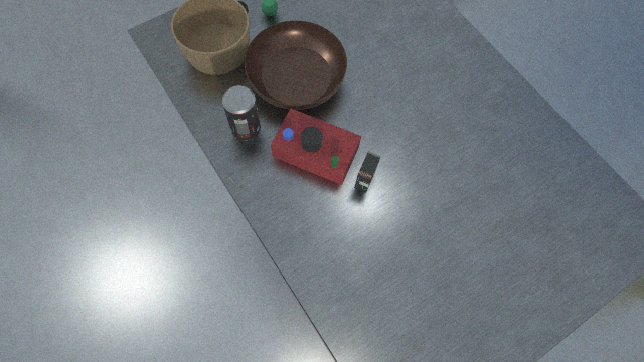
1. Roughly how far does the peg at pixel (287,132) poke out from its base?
About 13 millimeters.
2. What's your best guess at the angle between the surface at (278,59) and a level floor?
About 0 deg.
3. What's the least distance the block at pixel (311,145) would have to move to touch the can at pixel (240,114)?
About 52 millimeters.
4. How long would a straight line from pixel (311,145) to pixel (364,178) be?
About 126 millimeters.
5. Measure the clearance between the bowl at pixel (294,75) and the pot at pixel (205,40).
About 8 millimeters.
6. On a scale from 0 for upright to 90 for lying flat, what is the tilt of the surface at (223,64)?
About 9 deg.
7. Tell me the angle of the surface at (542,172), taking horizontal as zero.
About 0 deg.
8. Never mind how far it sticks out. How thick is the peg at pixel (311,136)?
About 45 millimeters.
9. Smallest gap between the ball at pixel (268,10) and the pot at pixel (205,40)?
About 68 millimeters.
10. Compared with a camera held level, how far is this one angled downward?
About 67 deg.
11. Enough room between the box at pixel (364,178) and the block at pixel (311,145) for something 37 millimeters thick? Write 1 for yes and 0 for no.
0
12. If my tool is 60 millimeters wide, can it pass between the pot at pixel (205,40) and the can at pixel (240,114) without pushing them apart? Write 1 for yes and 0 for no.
1
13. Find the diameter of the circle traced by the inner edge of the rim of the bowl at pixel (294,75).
About 229 millimeters.
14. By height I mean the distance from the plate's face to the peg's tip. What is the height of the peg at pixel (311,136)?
About 30 millimeters.
